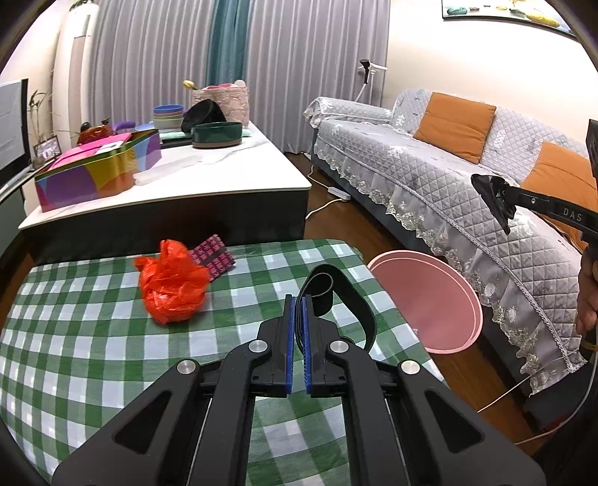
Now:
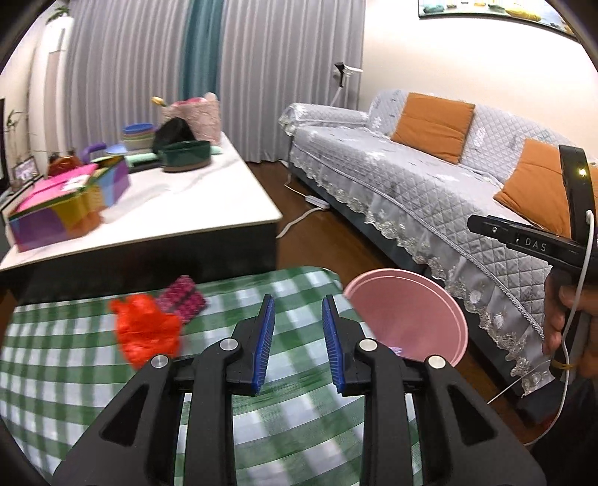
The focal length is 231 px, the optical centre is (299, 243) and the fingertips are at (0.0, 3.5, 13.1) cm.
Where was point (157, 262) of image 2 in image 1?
[188, 221]
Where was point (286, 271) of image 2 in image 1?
[312, 241]
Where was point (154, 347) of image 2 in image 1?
[181, 294]
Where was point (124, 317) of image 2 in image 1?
[150, 268]
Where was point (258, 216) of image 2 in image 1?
[289, 184]
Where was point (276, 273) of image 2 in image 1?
[303, 242]
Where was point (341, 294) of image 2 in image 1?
[365, 266]
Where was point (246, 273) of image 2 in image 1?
[274, 240]
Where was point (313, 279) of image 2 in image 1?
[338, 250]
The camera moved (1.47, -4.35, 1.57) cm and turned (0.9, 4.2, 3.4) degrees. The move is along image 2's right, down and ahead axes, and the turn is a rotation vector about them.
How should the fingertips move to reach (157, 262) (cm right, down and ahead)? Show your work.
Match in image 1: (188, 221)
Lens distortion: too large to triangulate
Depth: about 28.0 cm
Right of the camera: about -20.0 cm
Down from the camera: about 2.6 cm
From the fingertips = (right, down, depth) - fingertips = (-20.0, 2.6, 28.0) - (0.0, 3.5, 13.1) = (-20.0, -0.9, 14.9) cm
If I closed now, would that point be between the fingertips? no
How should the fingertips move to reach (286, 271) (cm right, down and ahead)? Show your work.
Match in image 1: (312, 241)
Lens distortion: small
Corrected for the turn = (312, 241) rotated by (-0.9, -4.2, -3.4) degrees = (295, 244)
Parallax in y = 244 - 271 = -27 px
Pixels from centre = 244 - 243 = 1 px
Depth = (focal length * move down - pixels from centre * move ahead) / parallax = (231 * (-4.35) - 1 * 1.57) / (-27) = (-1004.85 - 1.57) / (-27) = -1006.42 / (-27) = 37.3 cm
Right of the camera = (x - centre x) * depth / focal length = (286 - 299) * 37.3 / 231 = -2.1 cm
Down from the camera = (y - centre y) * depth / focal length = (271 - 243) * 37.3 / 231 = 4.5 cm
From the fingertips = (right, down, depth) - fingertips = (-2.1, 4.5, 37.3) - (0.0, 3.5, 13.1) = (-2.1, 1.0, 24.2) cm
If I closed now, would that point be between the fingertips? no
